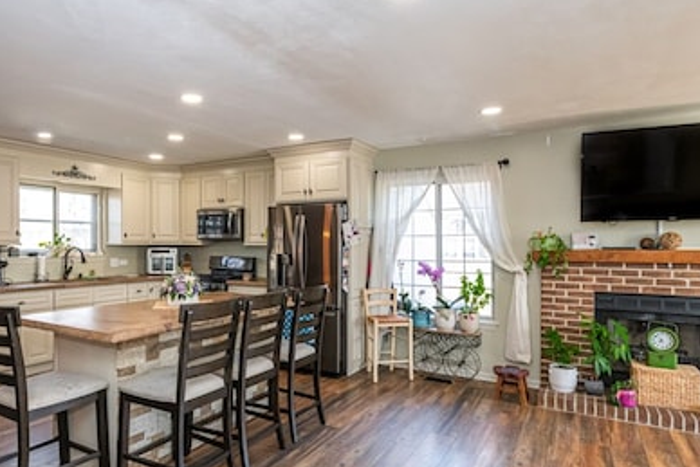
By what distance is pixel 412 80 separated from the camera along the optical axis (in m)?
3.15

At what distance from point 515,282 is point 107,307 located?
356 centimetres

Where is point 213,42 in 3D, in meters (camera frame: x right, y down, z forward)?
(-0.72, -0.98, 2.49)

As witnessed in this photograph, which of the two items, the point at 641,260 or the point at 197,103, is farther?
the point at 641,260

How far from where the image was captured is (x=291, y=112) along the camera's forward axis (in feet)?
12.5

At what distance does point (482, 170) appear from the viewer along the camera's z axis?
4.86 metres

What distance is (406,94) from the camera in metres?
3.44

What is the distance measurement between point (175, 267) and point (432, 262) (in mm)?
3362

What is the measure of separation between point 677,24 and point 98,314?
343cm

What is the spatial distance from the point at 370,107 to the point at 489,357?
2.74m

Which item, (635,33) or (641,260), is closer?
(635,33)

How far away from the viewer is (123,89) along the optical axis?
316 cm

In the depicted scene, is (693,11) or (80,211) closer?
(693,11)

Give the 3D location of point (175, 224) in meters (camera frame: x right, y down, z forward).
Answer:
(-2.34, -0.10, 6.19)

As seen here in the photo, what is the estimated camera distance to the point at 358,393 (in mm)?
4219

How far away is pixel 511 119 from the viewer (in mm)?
4199

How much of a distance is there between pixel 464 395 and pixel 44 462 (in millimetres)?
3283

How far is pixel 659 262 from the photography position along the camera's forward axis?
4144mm

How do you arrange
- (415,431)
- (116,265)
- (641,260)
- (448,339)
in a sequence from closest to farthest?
(415,431) → (641,260) → (448,339) → (116,265)

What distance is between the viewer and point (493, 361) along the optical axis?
480 cm

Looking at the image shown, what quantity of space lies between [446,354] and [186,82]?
3.58 m

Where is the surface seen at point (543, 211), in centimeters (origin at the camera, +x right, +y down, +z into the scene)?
(177, -18, 465)

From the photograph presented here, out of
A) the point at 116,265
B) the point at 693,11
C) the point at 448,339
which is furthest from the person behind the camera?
the point at 116,265
